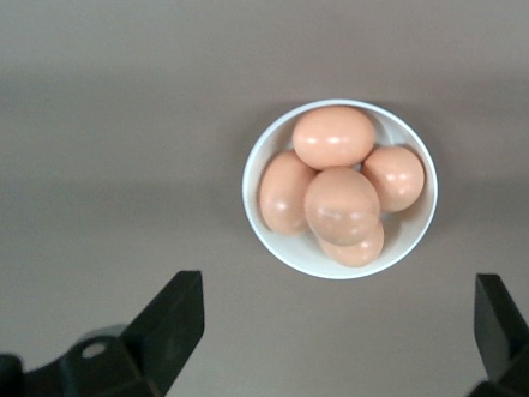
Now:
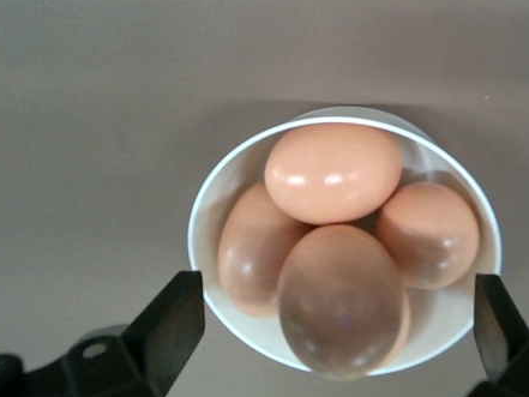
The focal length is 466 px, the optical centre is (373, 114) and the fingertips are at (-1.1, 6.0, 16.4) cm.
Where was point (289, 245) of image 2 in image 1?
[307, 183]
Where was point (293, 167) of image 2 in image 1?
[309, 133]
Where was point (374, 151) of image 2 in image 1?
[359, 123]
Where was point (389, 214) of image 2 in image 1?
[369, 164]
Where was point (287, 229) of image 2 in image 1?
[305, 175]
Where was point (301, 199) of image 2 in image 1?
[314, 153]
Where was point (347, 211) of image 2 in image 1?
[342, 160]
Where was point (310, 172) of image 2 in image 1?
[319, 135]
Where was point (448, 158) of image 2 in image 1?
[406, 127]
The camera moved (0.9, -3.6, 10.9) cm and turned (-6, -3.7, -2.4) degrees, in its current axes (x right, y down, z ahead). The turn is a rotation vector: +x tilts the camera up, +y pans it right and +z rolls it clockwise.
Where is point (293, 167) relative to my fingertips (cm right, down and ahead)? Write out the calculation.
In image 1: (309, 133)
Lens distortion: small
Corrected for the turn = (309, 133) rotated by (6, 3.7, 2.4) degrees = (340, 82)
Disparity in y = 82 - 167 = -85 px
Pixels from centre = 82 - 114 = -32 px
Depth = (focal length × move down - pixels from centre × move ahead) / disparity = (466 × (-3.6) - (-32) × 10.9) / (-85) = (-1677.6 - (-348.8)) / (-85) = -1328.8 / (-85) = 15.6 cm
Right of the camera = (x - centre x) × depth / focal length = (293 - 373) × 15.6 / 466 = -2.7 cm
Down from the camera = (y - centre y) × depth / focal length = (167 - 114) × 15.6 / 466 = 1.8 cm
From the fingertips = (right, down, depth) - fingertips = (-2.7, 1.8, 15.6) - (-1.1, 6.0, 16.4) = (-1.6, -4.2, -0.8) cm
Would the fingertips close on that exact spot? no
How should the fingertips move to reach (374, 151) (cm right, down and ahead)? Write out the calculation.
In image 1: (359, 123)
Lens distortion: small
Corrected for the turn = (359, 123) rotated by (6, 3.7, 2.4) degrees = (390, 74)
Disparity in y = 74 - 151 = -77 px
Pixels from centre = 74 - 114 = -40 px
Depth = (focal length × move down - pixels from centre × move ahead) / disparity = (466 × (-3.6) - (-40) × 10.9) / (-77) = (-1677.6 - (-436)) / (-77) = -1241.6 / (-77) = 16.1 cm
Right of the camera = (x - centre x) × depth / focal length = (374 - 373) × 16.1 / 466 = 0.0 cm
Down from the camera = (y - centre y) × depth / focal length = (151 - 114) × 16.1 / 466 = 1.3 cm
From the fingertips = (right, down, depth) - fingertips = (0.0, 1.3, 16.1) - (-1.1, 6.0, 16.4) = (1.1, -4.7, -0.3) cm
Would the fingertips close on that exact spot? no
